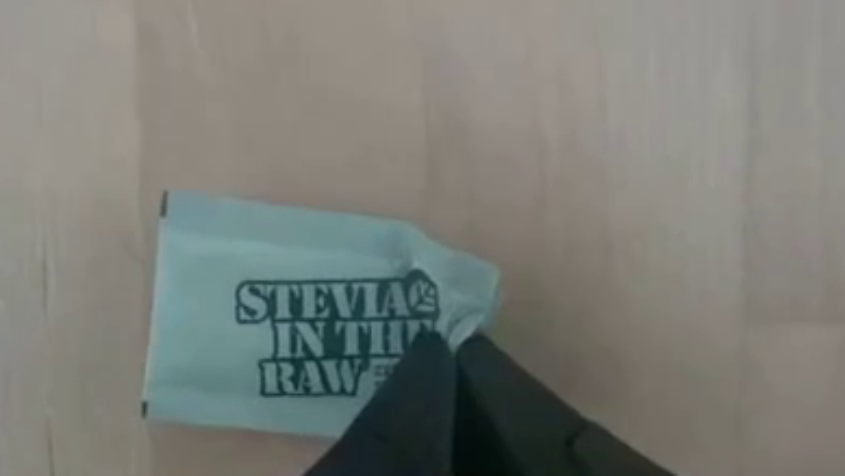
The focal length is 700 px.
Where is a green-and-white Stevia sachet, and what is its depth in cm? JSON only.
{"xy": [300, 292], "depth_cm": 10.1}
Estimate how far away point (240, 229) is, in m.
0.101
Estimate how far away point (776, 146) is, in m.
0.092
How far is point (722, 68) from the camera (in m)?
0.092
